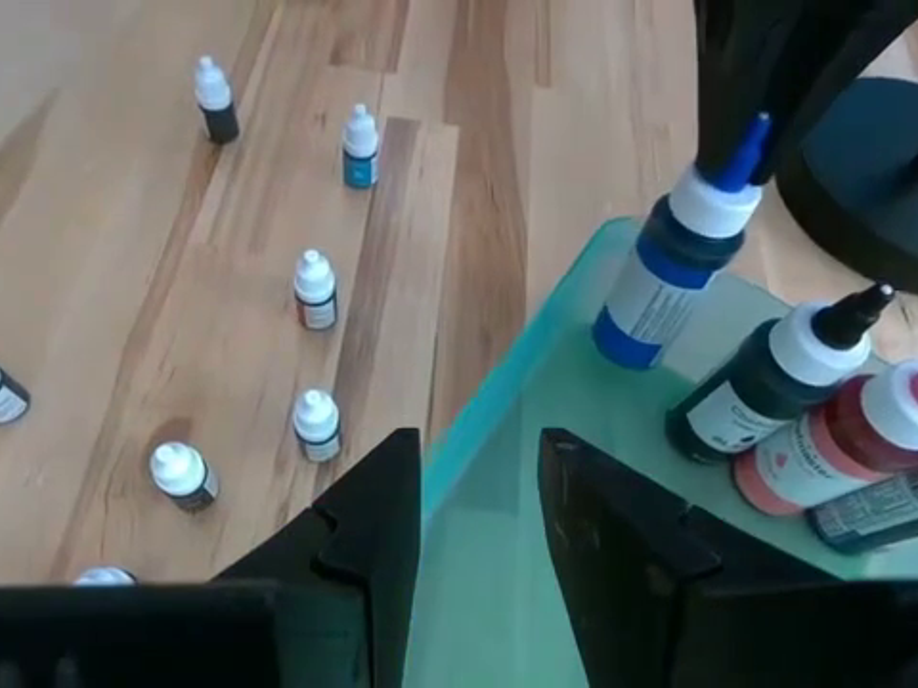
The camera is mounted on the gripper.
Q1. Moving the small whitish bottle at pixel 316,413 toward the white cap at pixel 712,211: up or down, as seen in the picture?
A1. up

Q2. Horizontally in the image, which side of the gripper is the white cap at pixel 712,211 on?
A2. right

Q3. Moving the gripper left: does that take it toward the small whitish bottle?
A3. yes

